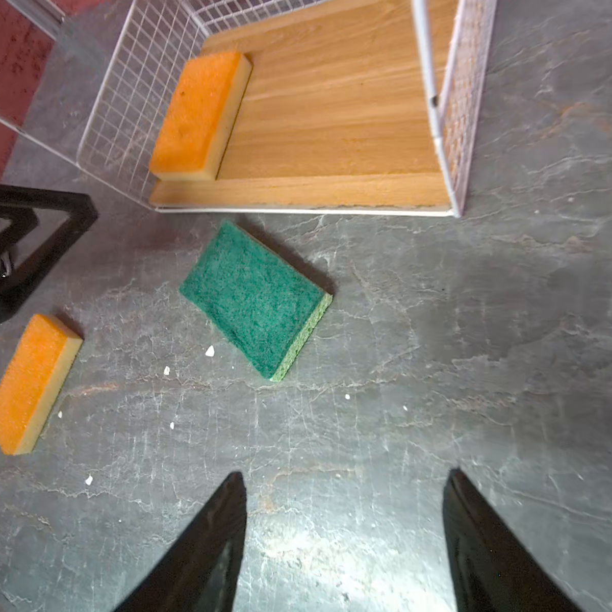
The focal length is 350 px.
(1) Scanning the camera image from right to left, does the orange sponge at (29, 381) show up earlier than the gripper?
1: yes
2: no
Solution: 2: no
(2) If this camera image were flipped horizontally once, which side of the orange sponge at (29, 381) would the green sponge at (255, 298) be on: right or left?
1: left
2: right
Solution: 1: left
